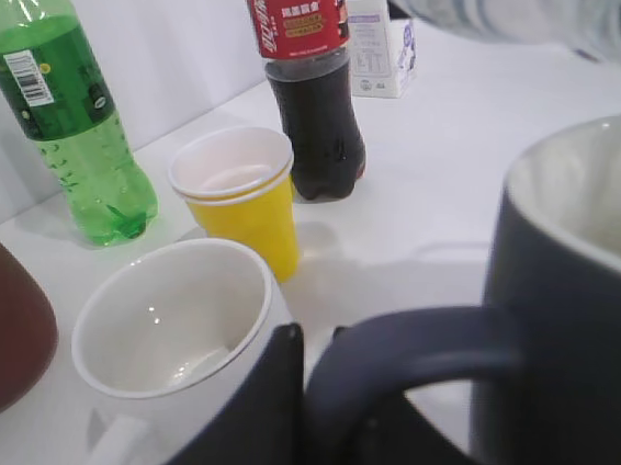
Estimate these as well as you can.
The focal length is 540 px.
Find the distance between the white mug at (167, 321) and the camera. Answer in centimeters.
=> 25.9 centimeters.
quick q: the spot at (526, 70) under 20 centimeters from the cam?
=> No.
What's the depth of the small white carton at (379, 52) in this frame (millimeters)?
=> 505 millimeters.
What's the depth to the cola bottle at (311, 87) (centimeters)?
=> 35.7 centimeters.
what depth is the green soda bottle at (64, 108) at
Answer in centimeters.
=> 33.9 centimeters.
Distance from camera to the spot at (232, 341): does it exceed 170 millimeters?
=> Yes.
